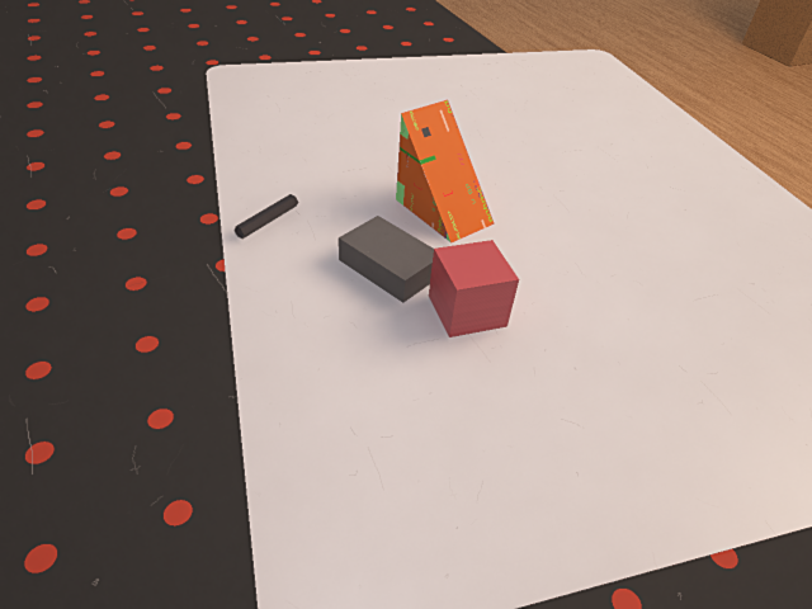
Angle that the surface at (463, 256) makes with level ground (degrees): 0 deg
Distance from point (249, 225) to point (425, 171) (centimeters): 12 centimetres
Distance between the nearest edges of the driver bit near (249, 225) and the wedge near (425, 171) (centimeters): 7 centimetres
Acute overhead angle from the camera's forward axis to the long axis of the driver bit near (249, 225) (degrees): 32 deg
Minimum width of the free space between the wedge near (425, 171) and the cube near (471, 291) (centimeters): 5 centimetres
